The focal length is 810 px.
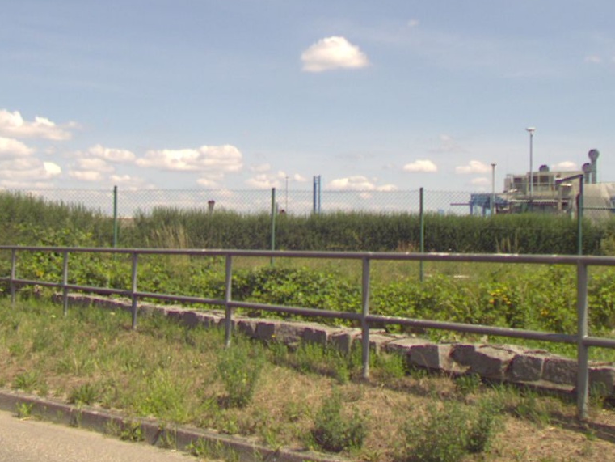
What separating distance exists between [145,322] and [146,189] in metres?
5.34

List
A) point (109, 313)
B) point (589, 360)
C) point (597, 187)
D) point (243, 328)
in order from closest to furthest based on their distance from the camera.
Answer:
1. point (243, 328)
2. point (109, 313)
3. point (589, 360)
4. point (597, 187)

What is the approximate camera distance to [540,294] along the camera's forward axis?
562 inches

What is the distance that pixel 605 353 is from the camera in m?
13.1

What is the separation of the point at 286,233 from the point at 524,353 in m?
20.2

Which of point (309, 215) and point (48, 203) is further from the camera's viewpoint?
point (309, 215)

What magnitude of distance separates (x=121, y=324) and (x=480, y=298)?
6927 mm

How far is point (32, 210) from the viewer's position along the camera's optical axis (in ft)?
76.3

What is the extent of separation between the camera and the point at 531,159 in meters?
35.5

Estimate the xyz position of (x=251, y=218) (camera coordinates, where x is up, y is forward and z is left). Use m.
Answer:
(0.51, 32.38, 2.31)

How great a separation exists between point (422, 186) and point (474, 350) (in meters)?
3.84

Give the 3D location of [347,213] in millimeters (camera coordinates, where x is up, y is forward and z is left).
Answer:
(720, 33578, -1531)

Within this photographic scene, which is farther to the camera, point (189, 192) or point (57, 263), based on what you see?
point (189, 192)

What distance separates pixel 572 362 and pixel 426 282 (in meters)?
3.34

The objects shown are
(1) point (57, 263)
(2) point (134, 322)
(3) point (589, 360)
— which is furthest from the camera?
(1) point (57, 263)

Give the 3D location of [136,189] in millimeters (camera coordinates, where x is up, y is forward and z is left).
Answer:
(739, 14557, 3147)

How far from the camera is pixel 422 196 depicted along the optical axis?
1525 centimetres

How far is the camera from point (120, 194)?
48.1 ft

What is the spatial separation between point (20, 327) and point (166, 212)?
1999cm

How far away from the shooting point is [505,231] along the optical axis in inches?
1303

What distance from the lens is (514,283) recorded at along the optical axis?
14892mm

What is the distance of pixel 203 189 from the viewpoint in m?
14.8

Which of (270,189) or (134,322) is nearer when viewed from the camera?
(134,322)
